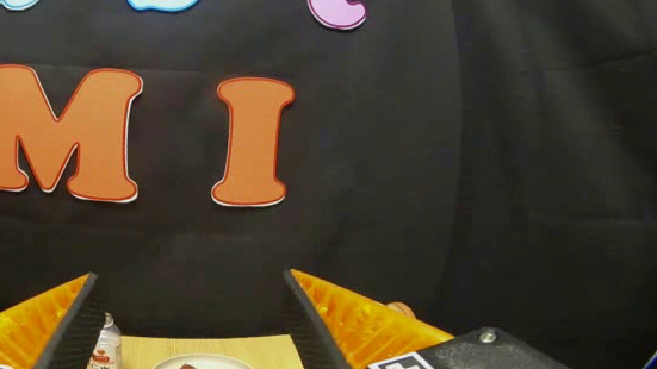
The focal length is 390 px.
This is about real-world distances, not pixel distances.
(1) Calculate the distance from pixel (185, 106) to pixel (472, 264).
Solution: Straight line: 85.4 centimetres.
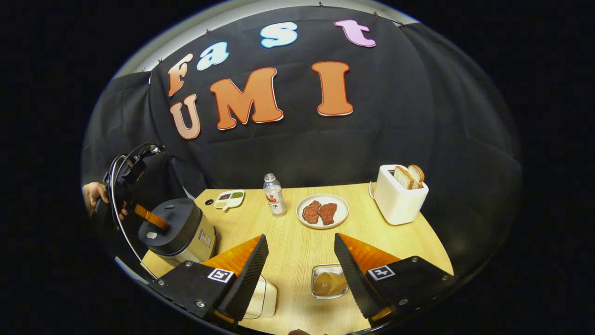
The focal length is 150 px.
(2) Calculate the distance from pixel (377, 174) to pixel (213, 197).
Solution: Straight line: 92.2 centimetres.
